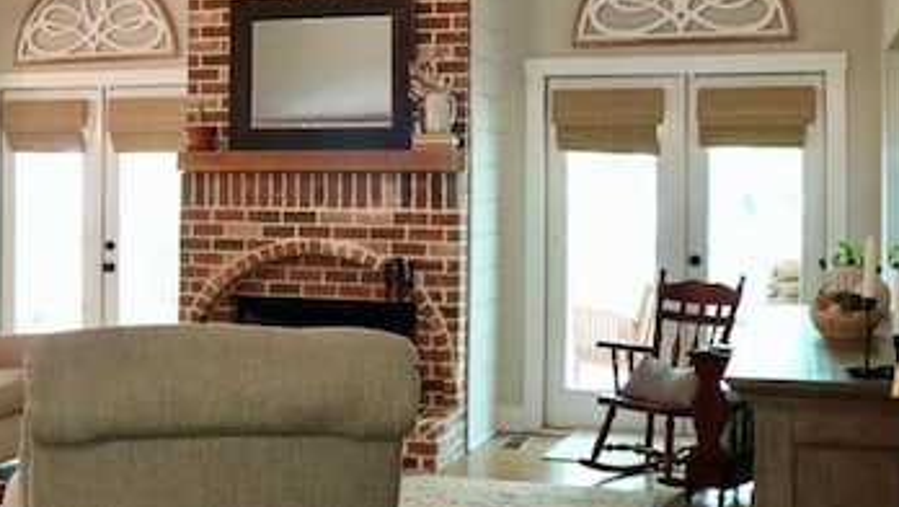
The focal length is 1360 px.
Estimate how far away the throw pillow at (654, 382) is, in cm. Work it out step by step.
Endpoints: (628, 375), (695, 391)
Actual size ≈ 29.9 cm
Size in pixels = sqrt((695 - 628)^2 + (391 - 375)^2) = 69 px
Depth = focal length * actual size / size in pixels = 1360 * 29.9 / 69 = 589.3 cm
